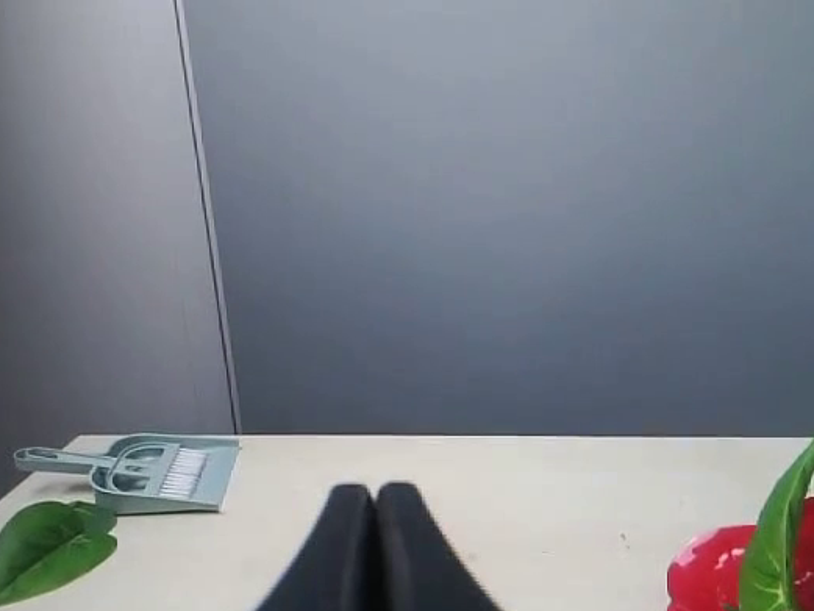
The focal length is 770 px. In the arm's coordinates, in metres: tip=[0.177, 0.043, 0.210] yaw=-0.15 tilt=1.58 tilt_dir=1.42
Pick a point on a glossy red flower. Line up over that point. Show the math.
Glossy red flower: at (711, 583)
Where the gripper would land: below the picture
Error right in the picture ≈ 0.163 m
Error up in the picture ≈ 0.218 m
Picture right, in the arm's axes = (cos(yaw), sin(yaw)) = (cos(-0.15), sin(-0.15)) = (0.989, -0.149)
Picture up, in the arm's axes = (-sin(yaw), cos(yaw)) = (0.149, 0.989)
Move = error right × picture right + error up × picture up = 0.163 × (0.989, -0.149) + 0.218 × (0.149, 0.989) = (0.194, 0.191) m
New position = tip + move = (0.177, 0.043) + (0.194, 0.191) = (0.371, 0.234) m
Length of the move = √(0.194² + 0.191²) = 0.272 m
Lined up before moving (within 0.02 m)? 0.272 ≥ 0.02, so no
